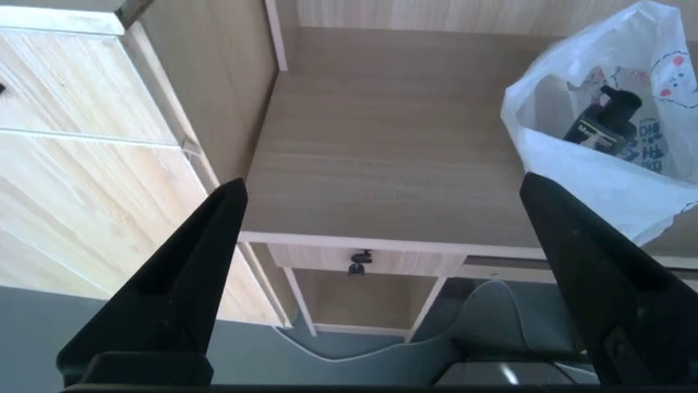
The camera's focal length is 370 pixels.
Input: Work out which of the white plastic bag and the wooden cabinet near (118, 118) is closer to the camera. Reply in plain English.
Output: That's the wooden cabinet.
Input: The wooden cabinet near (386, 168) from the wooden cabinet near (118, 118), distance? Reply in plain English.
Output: I get 331 mm.
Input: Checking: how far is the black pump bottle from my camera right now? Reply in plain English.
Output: The camera is 431 mm from the black pump bottle.
